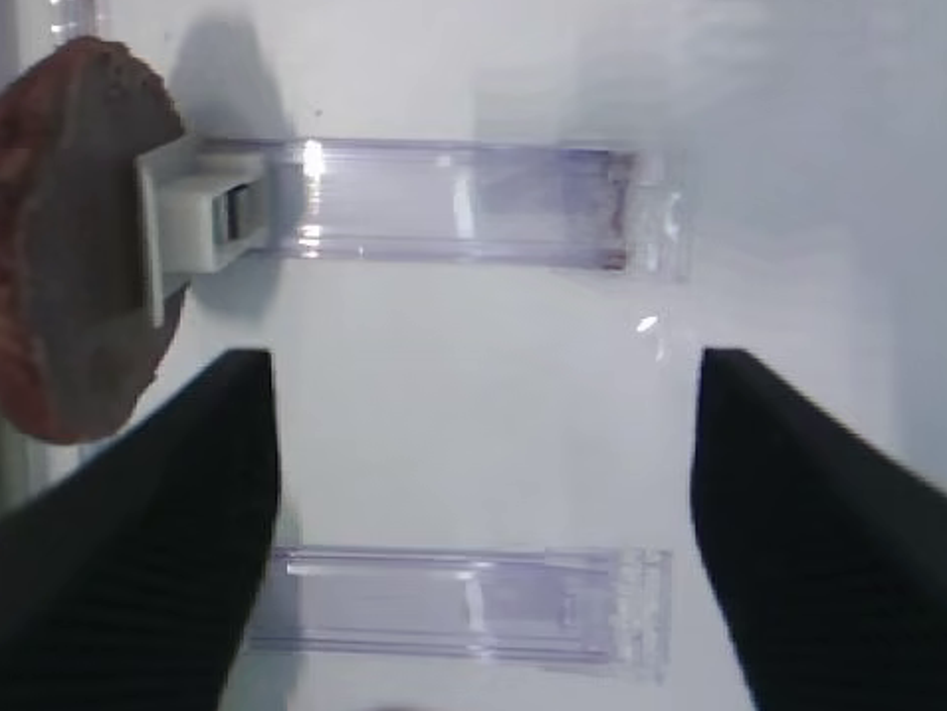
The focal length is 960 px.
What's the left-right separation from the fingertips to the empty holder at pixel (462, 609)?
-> Left by 0.6 centimeters.
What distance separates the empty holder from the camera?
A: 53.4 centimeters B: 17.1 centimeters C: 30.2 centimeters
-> C
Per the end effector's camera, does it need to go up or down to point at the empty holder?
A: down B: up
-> A
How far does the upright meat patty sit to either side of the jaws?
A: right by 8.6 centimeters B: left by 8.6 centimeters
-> B
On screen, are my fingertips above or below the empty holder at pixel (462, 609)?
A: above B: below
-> A
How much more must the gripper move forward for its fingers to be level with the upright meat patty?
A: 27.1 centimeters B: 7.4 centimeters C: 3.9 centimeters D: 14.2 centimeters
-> B
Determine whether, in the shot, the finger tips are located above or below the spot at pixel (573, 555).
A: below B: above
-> B
